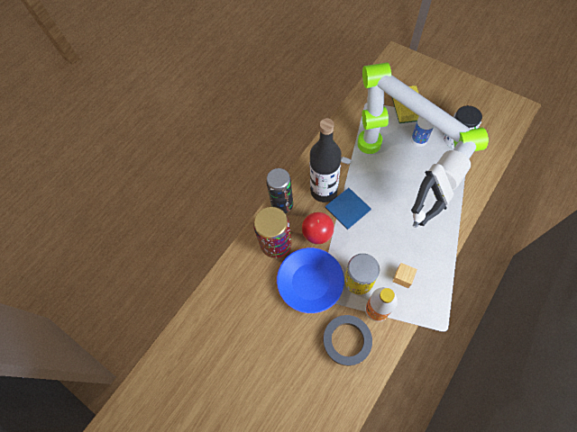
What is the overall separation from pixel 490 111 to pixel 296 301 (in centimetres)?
82.2

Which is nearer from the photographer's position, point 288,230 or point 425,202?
point 288,230

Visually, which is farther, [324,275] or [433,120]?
[324,275]

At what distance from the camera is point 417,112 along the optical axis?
3.182 feet

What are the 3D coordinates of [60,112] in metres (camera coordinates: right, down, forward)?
(-1.407, -0.643, 2.495)

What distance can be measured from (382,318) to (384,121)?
0.501m

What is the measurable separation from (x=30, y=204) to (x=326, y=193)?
1.918 metres

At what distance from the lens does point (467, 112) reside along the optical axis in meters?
1.079

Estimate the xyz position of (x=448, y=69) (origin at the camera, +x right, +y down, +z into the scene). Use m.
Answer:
(0.512, -0.469, 1.293)

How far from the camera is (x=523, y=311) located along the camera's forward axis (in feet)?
4.581

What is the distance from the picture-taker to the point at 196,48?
8.709 ft

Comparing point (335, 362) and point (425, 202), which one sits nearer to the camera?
point (335, 362)

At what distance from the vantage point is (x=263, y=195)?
7.120ft

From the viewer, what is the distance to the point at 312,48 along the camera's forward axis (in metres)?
2.596

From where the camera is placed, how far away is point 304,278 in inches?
40.57

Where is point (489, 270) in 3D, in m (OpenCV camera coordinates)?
(0.960, 0.261, 1.932)

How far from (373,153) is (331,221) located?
0.922 ft

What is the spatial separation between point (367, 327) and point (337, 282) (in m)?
0.129

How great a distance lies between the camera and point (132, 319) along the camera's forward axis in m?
1.932

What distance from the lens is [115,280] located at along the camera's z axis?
6.626 feet

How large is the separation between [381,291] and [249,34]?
2.325 meters
